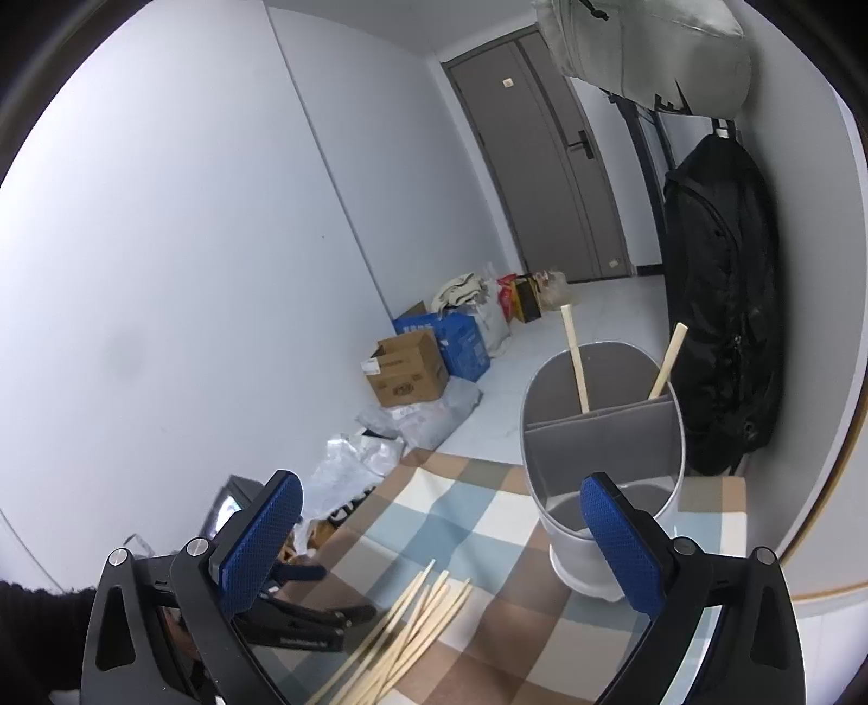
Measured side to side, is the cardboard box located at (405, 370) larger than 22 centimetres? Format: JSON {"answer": true}
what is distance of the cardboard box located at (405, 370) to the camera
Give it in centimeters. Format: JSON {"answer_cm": 119.4}
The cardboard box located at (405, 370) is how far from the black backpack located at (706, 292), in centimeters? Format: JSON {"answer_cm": 101.6}
